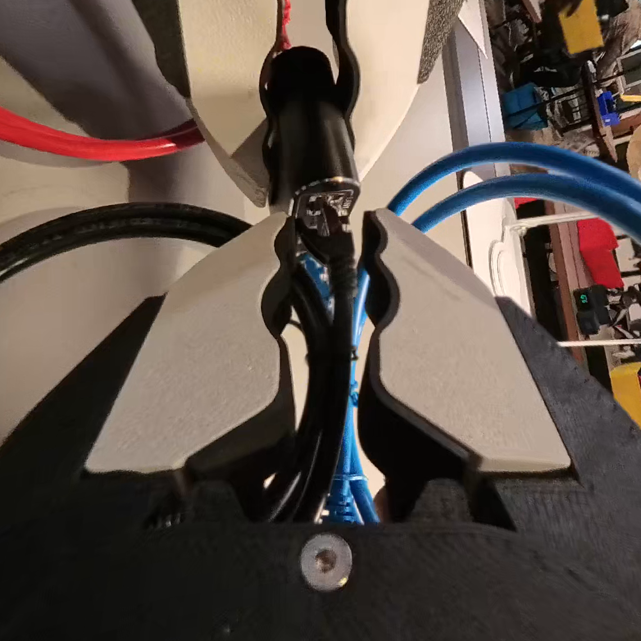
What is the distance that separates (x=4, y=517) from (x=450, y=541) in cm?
5.5

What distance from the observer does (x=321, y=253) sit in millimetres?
134

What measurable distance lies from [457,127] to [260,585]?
51.4 cm

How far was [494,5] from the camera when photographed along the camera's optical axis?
390.4 centimetres

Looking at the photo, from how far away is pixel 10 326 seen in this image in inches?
5.99

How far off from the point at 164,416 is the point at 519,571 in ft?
0.169

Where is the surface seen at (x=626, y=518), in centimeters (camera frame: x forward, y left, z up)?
(6.1, -3.9, -2.4)

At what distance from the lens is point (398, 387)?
0.077 meters

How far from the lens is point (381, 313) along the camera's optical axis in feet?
0.321

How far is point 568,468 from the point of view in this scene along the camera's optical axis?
0.066m

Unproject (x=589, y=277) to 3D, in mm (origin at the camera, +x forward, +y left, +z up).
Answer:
(1792, -1092, 194)

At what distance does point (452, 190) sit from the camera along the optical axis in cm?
43.7

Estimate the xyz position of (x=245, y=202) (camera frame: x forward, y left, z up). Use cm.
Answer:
(23.1, 3.9, 6.4)

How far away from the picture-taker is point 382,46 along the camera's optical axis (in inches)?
4.93

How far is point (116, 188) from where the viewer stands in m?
0.180
